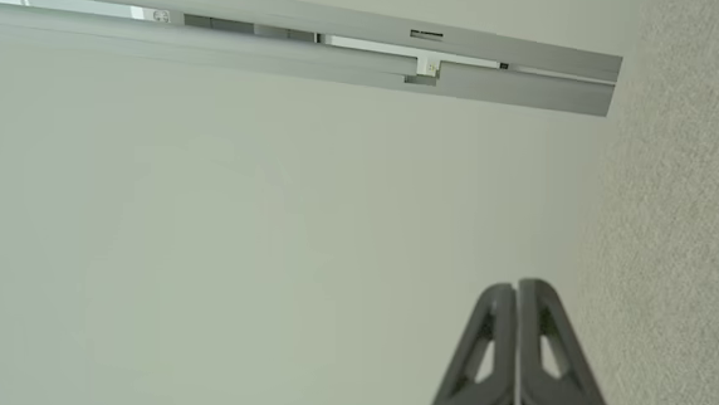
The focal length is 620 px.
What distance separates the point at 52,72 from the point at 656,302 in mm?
711

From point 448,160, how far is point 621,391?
19.19 inches

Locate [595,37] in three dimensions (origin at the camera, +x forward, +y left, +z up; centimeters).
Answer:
(66.8, -26.1, 18.6)

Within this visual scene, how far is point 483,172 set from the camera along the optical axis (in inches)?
30.35

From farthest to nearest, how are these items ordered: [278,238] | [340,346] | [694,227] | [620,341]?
[340,346]
[278,238]
[620,341]
[694,227]

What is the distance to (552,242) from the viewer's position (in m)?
0.810

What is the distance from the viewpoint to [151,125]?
793 mm

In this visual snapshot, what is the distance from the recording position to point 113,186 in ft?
2.766

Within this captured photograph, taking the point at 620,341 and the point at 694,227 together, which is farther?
the point at 620,341

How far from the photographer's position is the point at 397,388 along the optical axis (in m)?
0.982

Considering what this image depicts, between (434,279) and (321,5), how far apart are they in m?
0.384

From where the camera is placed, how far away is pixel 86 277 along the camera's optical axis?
923 mm

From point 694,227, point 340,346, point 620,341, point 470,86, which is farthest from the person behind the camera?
point 340,346

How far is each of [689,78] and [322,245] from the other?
619 mm

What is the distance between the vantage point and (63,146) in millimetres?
821

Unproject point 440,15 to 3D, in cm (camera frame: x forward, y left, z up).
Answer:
(68.2, -8.9, 20.1)

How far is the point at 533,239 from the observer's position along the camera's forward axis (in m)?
0.811

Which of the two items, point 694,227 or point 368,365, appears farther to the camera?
point 368,365

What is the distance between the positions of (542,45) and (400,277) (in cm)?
36.8

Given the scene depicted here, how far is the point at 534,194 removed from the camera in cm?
77.7

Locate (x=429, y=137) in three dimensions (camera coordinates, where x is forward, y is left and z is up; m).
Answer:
(0.757, -0.085, 0.078)

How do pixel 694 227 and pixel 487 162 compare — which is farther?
pixel 487 162

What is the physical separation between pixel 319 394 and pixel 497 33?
0.625 meters
